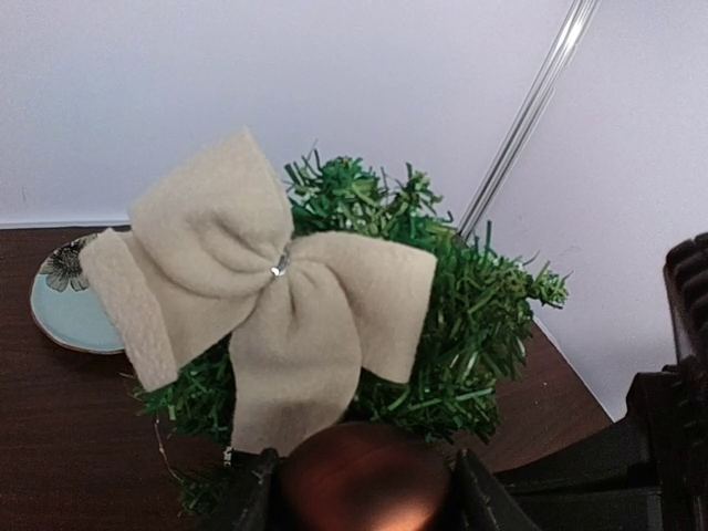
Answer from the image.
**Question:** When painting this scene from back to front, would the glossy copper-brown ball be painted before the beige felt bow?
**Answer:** No

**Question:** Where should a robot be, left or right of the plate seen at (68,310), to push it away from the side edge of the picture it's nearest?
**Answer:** Left

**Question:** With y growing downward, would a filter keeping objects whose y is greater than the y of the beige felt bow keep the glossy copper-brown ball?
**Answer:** Yes

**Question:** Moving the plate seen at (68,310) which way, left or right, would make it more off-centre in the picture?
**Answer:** Left

